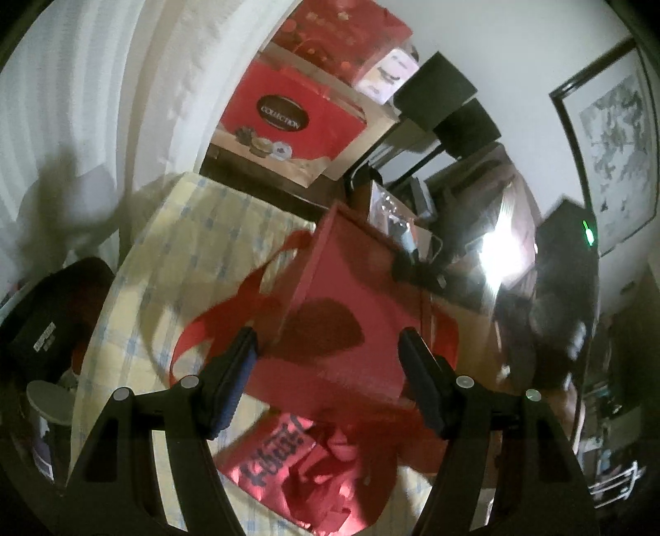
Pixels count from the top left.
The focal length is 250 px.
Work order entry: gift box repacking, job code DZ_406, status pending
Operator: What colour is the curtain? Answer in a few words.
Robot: White
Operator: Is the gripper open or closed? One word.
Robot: Open
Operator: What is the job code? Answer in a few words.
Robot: DZ_406
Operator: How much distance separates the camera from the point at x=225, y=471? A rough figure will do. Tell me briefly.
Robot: 0.14 metres.
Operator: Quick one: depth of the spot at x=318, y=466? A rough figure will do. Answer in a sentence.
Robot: It's 0.17 metres away.
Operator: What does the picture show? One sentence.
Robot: A black two-fingered gripper reaches towards a red box with a ribbon on a checked tablecloth, with shiny red fabric in front and more red packages behind.
